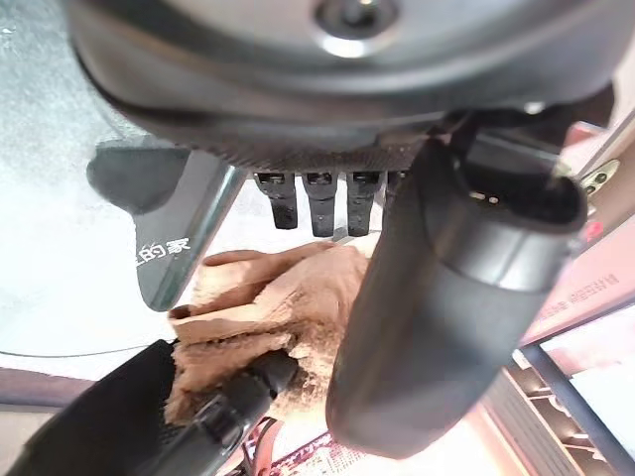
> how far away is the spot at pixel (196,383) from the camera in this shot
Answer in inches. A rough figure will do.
In camera coordinates, the spot at pixel (196,383) has a depth of 5 in.
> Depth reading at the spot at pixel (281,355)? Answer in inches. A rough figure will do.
The spot at pixel (281,355) lies at roughly 6 in from the camera.
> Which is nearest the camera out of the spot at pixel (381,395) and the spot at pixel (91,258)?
Between the spot at pixel (91,258) and the spot at pixel (381,395), the nearer to the camera turns out to be the spot at pixel (381,395).
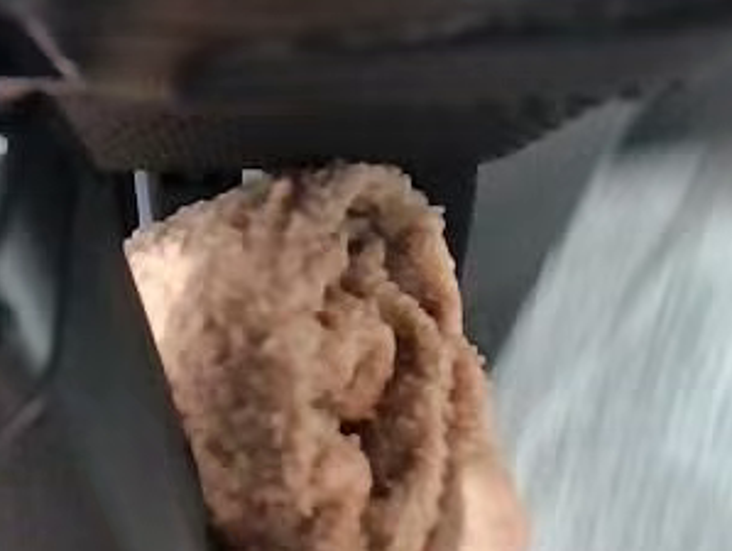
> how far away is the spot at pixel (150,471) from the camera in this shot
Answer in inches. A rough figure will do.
In camera coordinates, the spot at pixel (150,471) has a depth of 3 in.
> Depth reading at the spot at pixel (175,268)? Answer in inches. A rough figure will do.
The spot at pixel (175,268) lies at roughly 3 in from the camera.
